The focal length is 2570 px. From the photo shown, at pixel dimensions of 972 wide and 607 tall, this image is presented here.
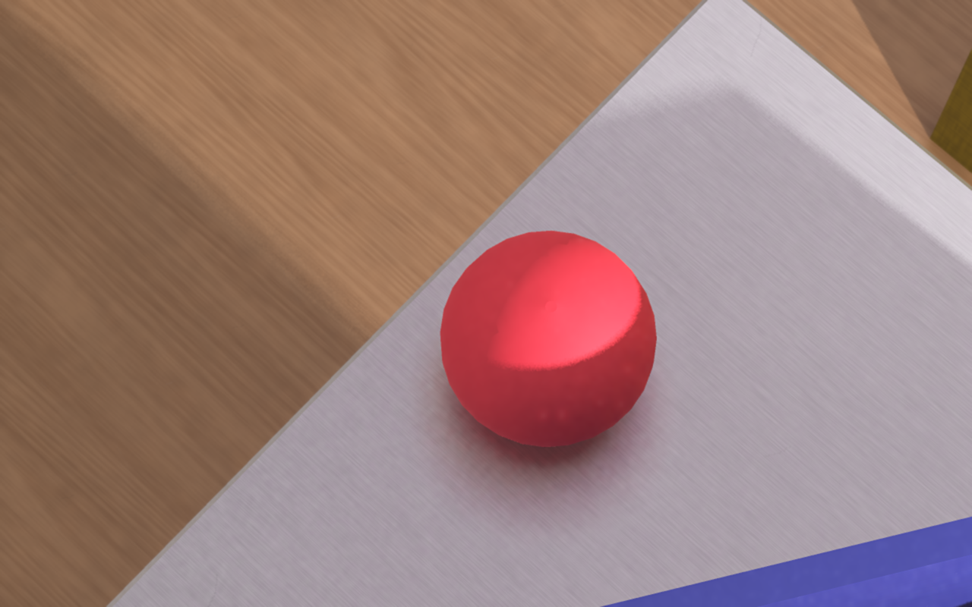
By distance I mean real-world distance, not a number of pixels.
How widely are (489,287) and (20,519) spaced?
94.2 cm

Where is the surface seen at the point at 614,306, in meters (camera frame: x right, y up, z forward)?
(0.040, -0.001, 0.802)

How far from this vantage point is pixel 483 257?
0.819 metres

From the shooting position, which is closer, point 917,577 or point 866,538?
point 917,577

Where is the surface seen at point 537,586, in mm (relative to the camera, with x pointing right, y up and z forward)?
(17, -92, 839)

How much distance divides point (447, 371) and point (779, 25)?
1017mm

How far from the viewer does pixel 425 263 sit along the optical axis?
1737 millimetres

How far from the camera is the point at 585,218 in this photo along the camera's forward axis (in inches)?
34.55

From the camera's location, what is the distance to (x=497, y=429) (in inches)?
32.14

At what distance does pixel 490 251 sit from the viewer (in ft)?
2.687

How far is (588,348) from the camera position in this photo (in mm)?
795

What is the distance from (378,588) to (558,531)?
6.2cm

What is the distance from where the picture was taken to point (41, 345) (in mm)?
1718

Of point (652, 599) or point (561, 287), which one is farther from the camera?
point (561, 287)

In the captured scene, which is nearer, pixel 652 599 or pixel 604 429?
pixel 652 599

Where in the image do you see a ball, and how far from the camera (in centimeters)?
[548, 338], 79.3 centimeters

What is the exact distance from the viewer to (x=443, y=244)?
5.711 ft

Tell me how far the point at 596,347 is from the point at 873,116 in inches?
6.19
